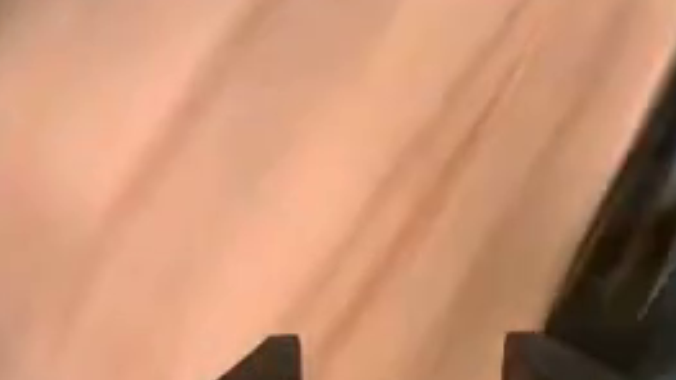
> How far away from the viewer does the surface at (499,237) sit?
29 cm.
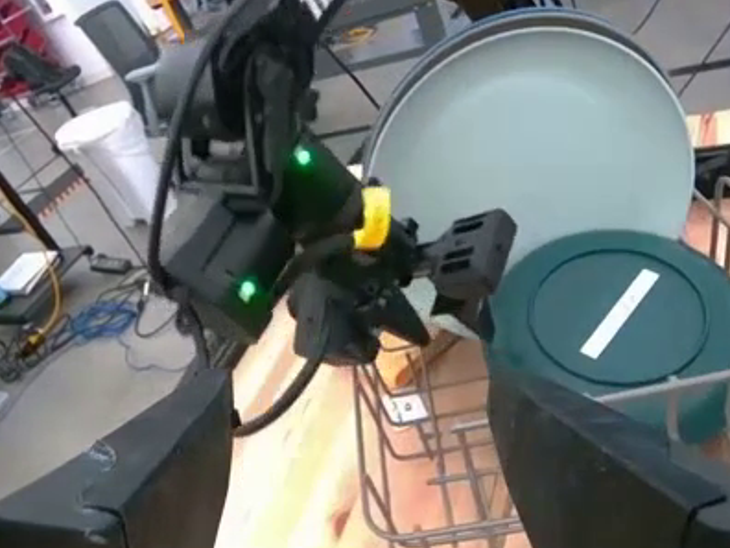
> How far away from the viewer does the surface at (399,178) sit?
48 cm.
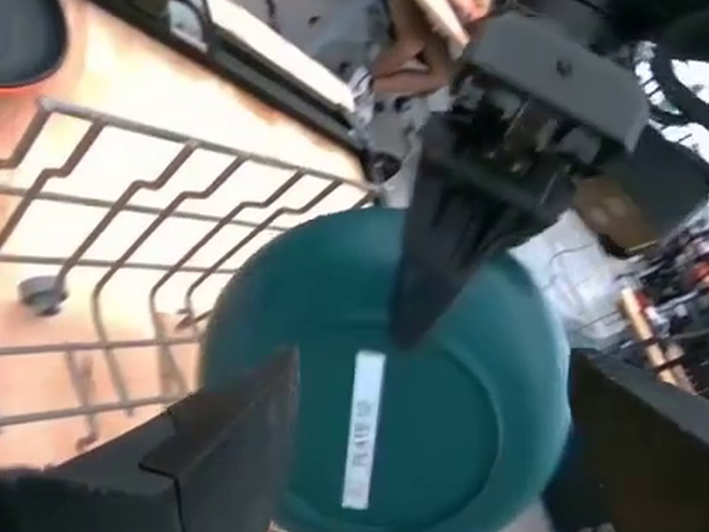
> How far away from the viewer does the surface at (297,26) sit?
293 cm.
